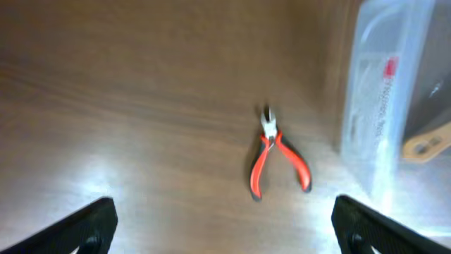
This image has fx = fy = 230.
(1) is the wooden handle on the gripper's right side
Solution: Yes.
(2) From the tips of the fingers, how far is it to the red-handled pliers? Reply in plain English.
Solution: About 16.1 cm straight-line.
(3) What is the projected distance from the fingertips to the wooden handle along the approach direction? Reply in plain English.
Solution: 12.1 cm ahead.
